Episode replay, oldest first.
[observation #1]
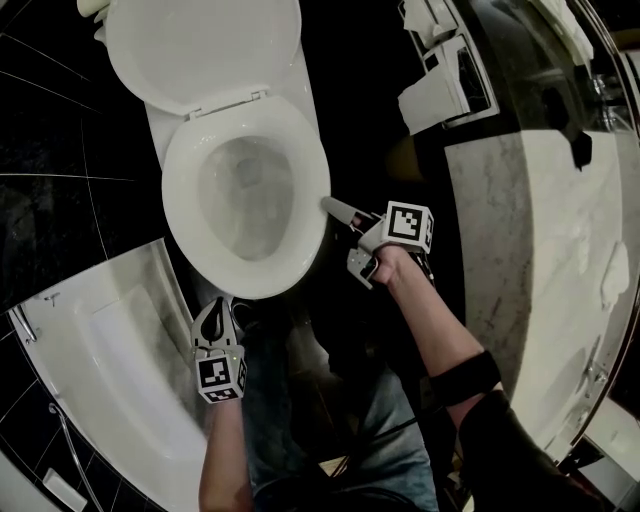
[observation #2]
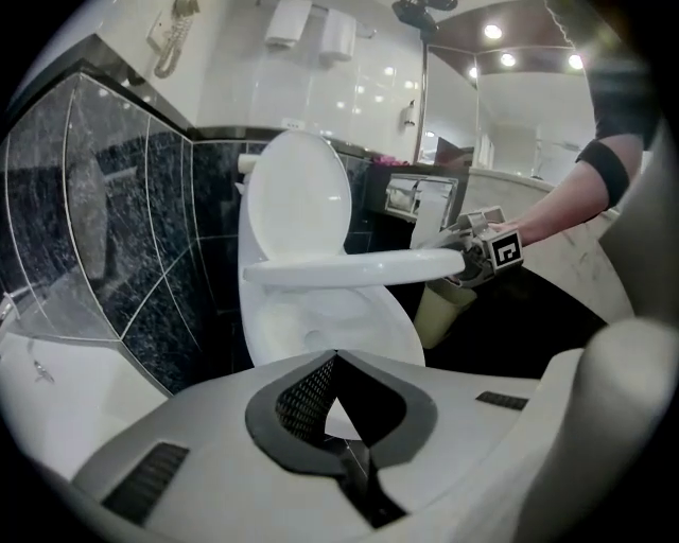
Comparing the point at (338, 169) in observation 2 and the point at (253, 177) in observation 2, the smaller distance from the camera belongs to the point at (253, 177) in observation 2.
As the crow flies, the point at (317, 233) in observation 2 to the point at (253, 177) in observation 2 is 10.8 inches.
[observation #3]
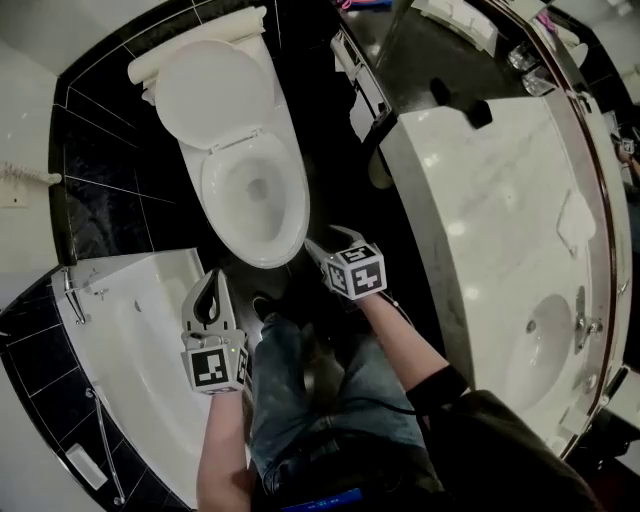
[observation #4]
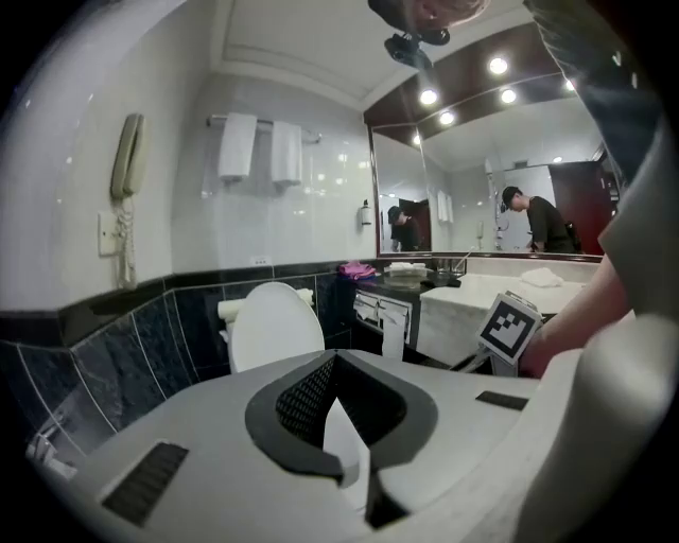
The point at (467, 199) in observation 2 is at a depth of 15.4 inches.
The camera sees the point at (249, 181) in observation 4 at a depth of 25.8 inches.
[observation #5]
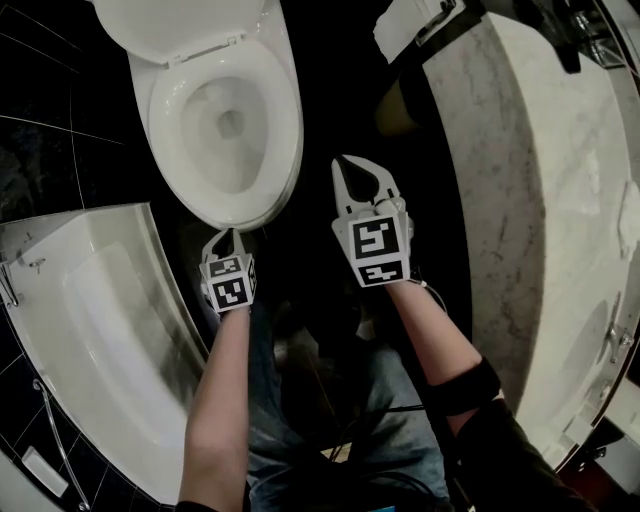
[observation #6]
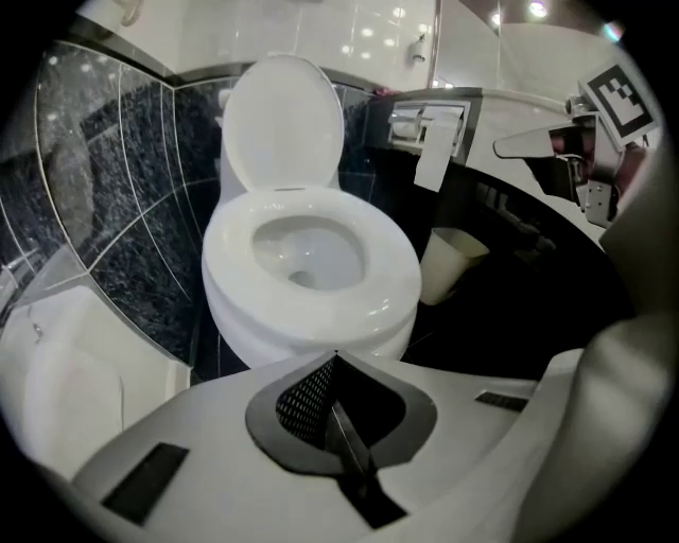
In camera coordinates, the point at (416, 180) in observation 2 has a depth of 21.2 inches.
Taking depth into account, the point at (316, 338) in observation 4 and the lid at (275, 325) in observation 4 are 7.1 inches apart.
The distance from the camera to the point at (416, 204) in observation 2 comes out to 22.0 inches.
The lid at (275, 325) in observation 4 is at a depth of 22.2 inches.
